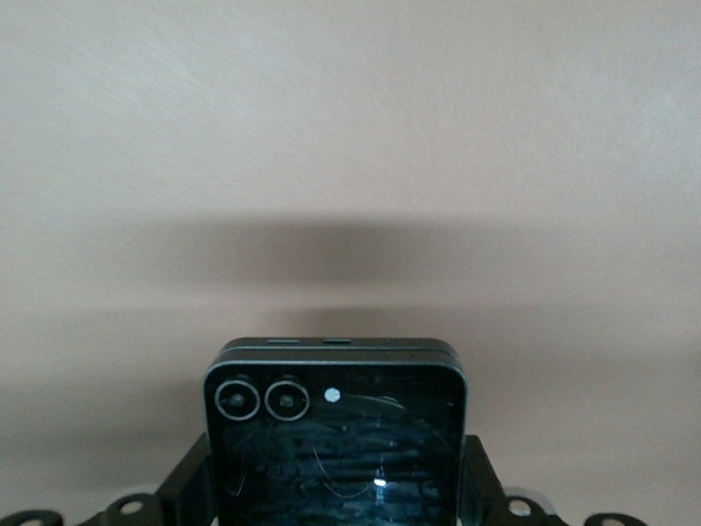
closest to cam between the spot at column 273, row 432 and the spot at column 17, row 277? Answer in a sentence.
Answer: The closer one is the spot at column 273, row 432.
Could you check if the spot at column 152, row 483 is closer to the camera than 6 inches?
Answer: No
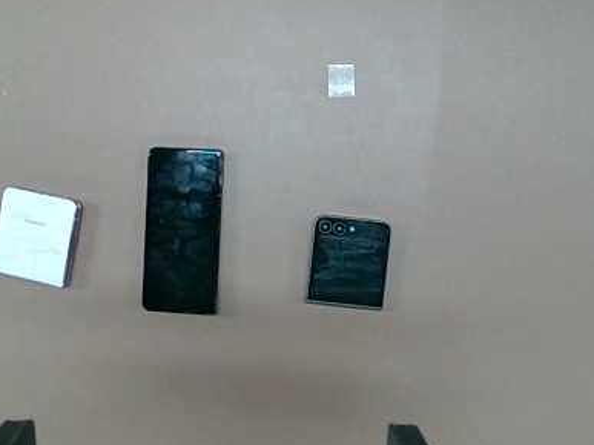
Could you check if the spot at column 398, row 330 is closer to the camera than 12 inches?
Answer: No
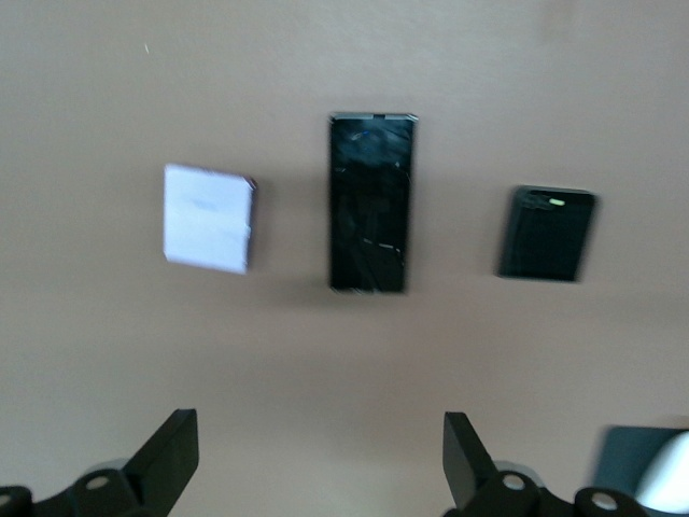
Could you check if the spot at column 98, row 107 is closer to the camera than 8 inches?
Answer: No
